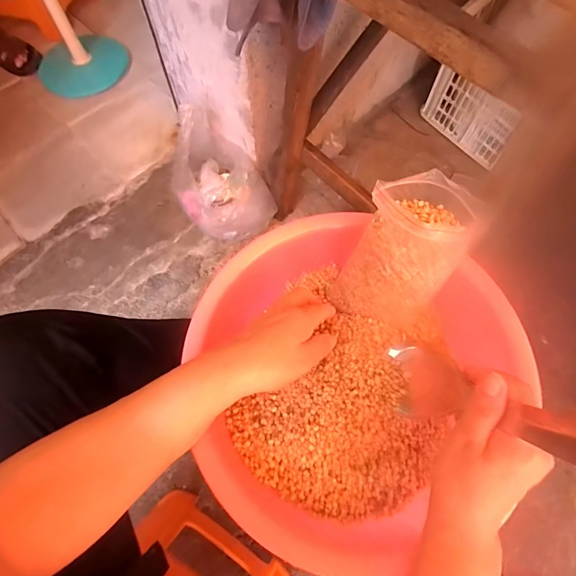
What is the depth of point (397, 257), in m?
0.329
